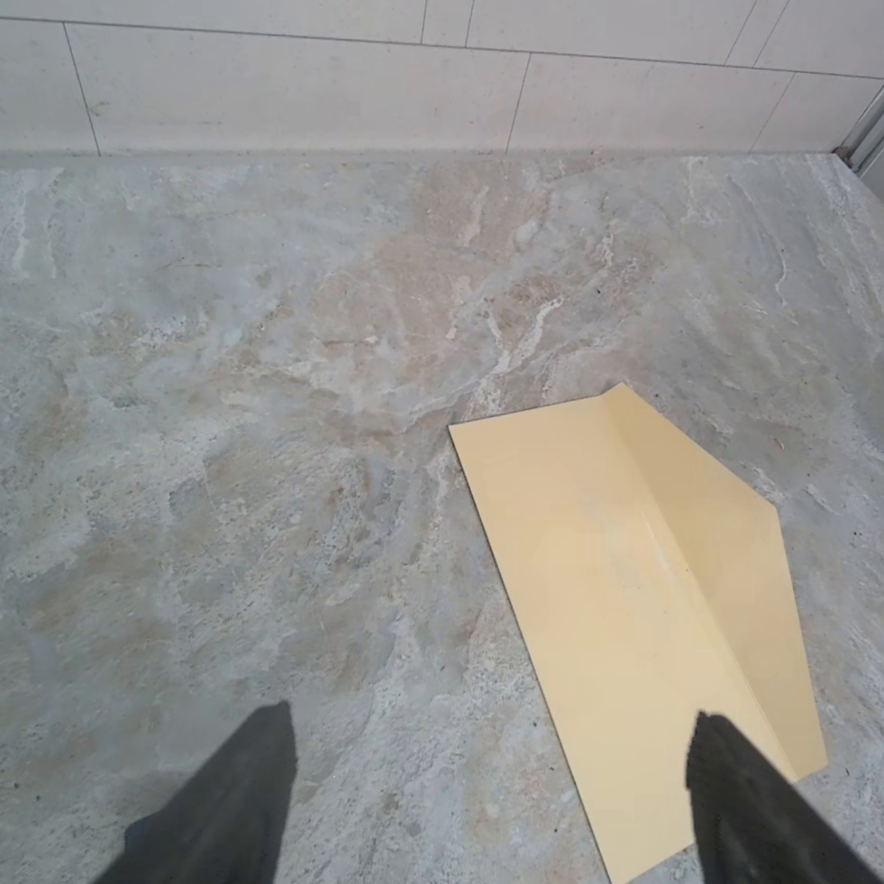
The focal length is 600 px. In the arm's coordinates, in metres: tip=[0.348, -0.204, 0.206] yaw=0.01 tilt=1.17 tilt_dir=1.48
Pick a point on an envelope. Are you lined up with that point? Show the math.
Envelope: at (637, 580)
Going straight down, the gripper lands at: (369, 853)
Gap right in the image ≈ 0.132 m
Gap up in the image ≈ 0.115 m
Image right, in the arm's axes = (cos(yaw), sin(yaw)) = (cos(0.01), sin(0.01)) = (1.000, 0.010)
Image up, in the arm's axes = (-sin(yaw), cos(yaw)) = (-0.010, 1.000)
Move = gap right × image right + gap up × image up = 0.132 × (1.000, 0.010) + 0.115 × (-0.010, 1.000) = (0.131, 0.116) m
Goal = tip + move = (0.348, -0.204) + (0.131, 0.116) = (0.479, -0.088) m
Distance to move = √(0.131² + 0.116²) = 0.175 m
Lined up (within 0.02 m)? 0.175 ≥ 0.02, so no
